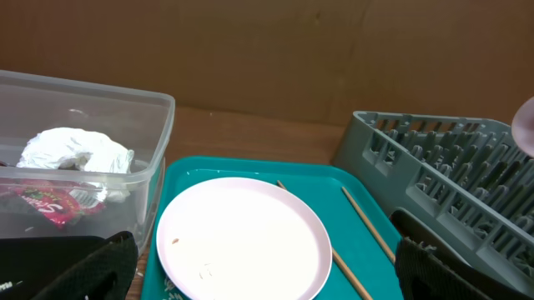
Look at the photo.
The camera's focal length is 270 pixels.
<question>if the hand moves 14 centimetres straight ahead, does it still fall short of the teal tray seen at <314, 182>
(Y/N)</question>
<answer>Y</answer>
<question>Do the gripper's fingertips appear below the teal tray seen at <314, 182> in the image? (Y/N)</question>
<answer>Y</answer>
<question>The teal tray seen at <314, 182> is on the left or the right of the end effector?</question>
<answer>right</answer>
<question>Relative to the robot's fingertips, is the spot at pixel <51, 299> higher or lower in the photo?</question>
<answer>lower</answer>
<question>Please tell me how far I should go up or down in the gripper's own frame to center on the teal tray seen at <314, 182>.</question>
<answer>16.7 centimetres down</answer>
